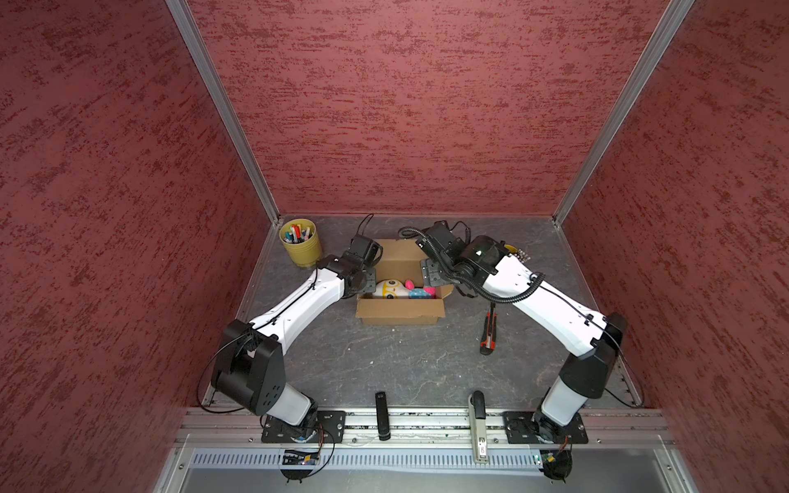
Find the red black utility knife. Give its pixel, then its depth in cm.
(489, 342), 89.3 cm
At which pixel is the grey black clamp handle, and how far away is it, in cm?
(477, 407), 74.3 cm
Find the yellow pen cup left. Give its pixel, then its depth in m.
(300, 236), 1.007 m
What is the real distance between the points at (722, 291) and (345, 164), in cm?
105.5
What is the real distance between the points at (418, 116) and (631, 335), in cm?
91.6
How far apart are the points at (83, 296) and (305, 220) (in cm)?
56.1
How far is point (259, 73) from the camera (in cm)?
83.8
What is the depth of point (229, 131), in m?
0.943
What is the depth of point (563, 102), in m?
0.901
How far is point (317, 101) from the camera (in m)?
0.892
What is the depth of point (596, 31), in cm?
75.8
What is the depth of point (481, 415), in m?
0.735
